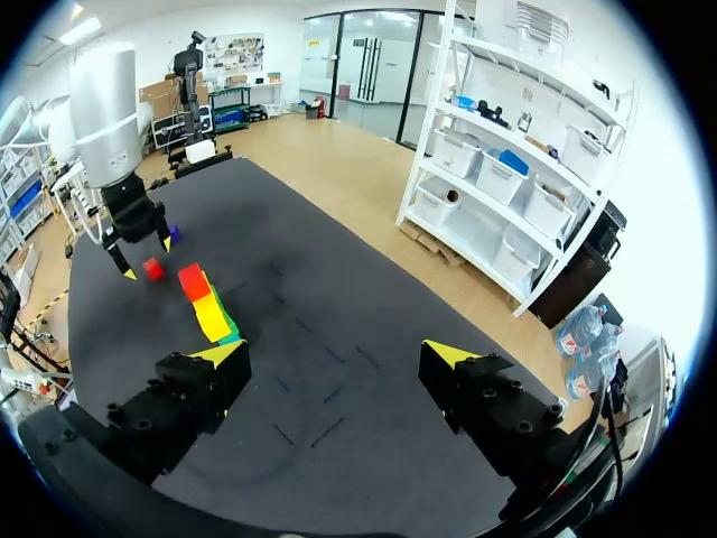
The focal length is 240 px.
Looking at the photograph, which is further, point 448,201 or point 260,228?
point 448,201

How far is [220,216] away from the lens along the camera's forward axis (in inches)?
19.55

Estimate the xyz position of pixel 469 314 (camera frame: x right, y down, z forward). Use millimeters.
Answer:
(762, 321, 1254)

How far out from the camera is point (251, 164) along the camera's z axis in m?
0.687

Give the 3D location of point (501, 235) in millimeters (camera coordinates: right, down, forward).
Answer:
(1234, -195, 1545)

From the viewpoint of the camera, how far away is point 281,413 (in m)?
0.253

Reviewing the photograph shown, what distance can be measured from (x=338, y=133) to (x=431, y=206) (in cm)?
230.1

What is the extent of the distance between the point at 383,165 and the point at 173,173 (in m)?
2.364

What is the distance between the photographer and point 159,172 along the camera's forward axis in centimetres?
196.9

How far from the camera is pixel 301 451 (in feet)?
0.723

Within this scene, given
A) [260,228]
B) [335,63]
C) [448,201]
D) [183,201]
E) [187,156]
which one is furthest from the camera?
[335,63]

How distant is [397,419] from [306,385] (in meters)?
0.133

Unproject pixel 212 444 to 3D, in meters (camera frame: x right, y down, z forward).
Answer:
(-0.169, 0.237, 0.201)

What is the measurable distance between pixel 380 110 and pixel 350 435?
3816mm

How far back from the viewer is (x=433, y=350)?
0.098 meters

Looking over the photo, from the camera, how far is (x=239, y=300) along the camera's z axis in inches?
14.23

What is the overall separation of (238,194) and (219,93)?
3.216 m

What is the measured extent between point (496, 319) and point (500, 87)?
1578mm

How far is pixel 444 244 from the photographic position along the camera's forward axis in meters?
1.564

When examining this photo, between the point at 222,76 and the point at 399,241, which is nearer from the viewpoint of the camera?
the point at 399,241

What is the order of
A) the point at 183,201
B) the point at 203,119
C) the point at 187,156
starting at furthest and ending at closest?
the point at 203,119 → the point at 187,156 → the point at 183,201

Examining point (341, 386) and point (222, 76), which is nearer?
point (341, 386)

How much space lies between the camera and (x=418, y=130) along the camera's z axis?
2.817m
